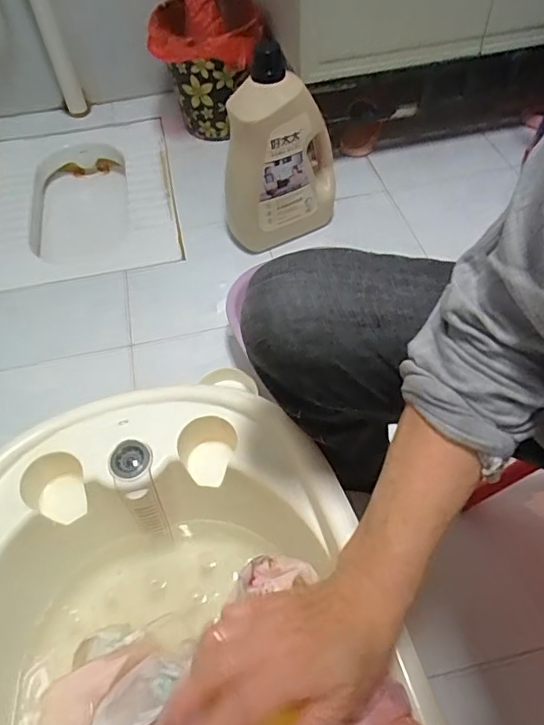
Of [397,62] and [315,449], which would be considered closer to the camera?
[315,449]

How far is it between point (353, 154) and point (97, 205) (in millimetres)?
680

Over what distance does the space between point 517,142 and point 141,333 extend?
0.970 meters

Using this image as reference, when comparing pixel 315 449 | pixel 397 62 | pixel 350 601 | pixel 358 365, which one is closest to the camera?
pixel 350 601

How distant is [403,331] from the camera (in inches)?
15.48

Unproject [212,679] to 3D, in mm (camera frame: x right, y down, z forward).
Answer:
(-34, 180, 307)

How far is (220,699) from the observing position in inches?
11.78

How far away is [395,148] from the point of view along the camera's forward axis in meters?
1.251

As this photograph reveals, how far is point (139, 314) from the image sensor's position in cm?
100.5

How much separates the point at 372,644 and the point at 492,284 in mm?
226

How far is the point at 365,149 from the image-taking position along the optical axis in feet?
4.059

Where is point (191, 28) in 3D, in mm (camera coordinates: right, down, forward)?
(-185, -771, 1202)

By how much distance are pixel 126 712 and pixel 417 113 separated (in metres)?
1.180

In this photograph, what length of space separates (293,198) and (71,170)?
27.22 inches

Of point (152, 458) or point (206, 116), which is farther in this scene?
point (206, 116)

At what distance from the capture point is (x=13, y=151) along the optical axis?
1.268m

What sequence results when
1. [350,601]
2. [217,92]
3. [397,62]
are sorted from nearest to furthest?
[350,601]
[397,62]
[217,92]

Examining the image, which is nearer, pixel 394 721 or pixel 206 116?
pixel 394 721

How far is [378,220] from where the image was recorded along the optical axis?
3.824 feet

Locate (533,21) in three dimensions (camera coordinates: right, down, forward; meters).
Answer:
(0.499, -0.651, 1.005)

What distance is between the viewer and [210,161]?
118.0 cm

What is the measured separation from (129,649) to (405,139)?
1.152 meters

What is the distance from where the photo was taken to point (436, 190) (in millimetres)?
1252
